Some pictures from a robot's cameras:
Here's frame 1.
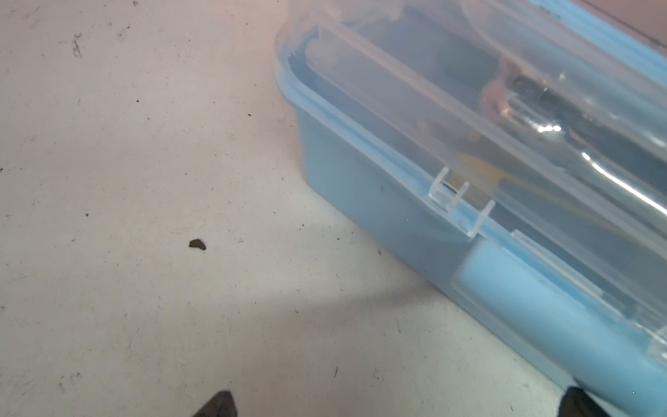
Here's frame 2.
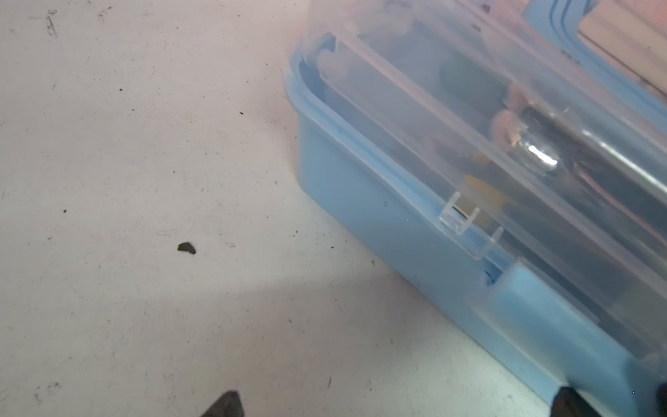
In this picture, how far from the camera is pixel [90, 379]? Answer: 162 millimeters.
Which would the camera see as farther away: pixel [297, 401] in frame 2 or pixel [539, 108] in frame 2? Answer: Pixel [297, 401] in frame 2.
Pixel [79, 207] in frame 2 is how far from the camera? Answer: 194 millimeters.
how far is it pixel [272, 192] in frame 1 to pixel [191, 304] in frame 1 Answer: 65 millimeters.
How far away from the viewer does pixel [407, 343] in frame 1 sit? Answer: 172 millimeters.
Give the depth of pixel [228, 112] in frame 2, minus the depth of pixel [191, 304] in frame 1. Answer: 49 millimeters.
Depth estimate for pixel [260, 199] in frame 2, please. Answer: 207 millimeters.
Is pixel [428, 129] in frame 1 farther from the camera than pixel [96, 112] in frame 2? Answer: No.
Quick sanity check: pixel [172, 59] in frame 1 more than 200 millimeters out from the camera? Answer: Yes.
